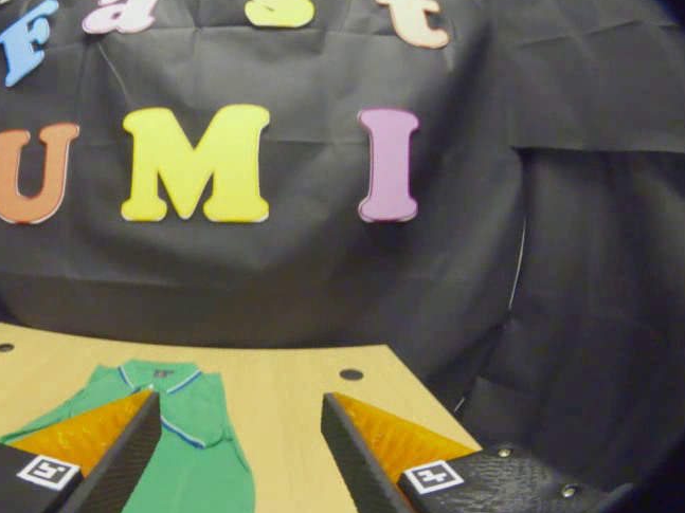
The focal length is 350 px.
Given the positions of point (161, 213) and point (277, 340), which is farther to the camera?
point (277, 340)

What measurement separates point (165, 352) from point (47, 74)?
3.232 ft

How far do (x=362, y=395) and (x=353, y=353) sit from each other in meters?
0.198

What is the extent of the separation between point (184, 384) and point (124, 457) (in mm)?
597

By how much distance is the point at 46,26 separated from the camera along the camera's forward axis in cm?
50.2

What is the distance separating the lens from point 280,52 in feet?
2.468

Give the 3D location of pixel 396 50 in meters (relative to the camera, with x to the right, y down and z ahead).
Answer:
(0.204, -0.652, 0.802)

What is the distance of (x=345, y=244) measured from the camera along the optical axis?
2.799 ft

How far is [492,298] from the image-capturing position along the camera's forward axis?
991 millimetres

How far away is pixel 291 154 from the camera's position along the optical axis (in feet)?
2.611

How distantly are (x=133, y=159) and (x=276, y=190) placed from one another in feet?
1.224

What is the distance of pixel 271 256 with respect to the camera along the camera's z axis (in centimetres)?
80.3

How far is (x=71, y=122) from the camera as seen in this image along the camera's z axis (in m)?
0.621

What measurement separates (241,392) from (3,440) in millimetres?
473

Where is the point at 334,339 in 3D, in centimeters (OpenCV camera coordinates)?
(-1.5, 25.3, 90.1)

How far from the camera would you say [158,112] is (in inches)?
26.90

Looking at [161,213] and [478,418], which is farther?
[478,418]

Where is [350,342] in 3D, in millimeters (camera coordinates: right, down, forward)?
(32, 266, 916)

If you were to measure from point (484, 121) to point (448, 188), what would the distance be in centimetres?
28.0

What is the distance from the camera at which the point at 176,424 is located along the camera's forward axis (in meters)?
0.453
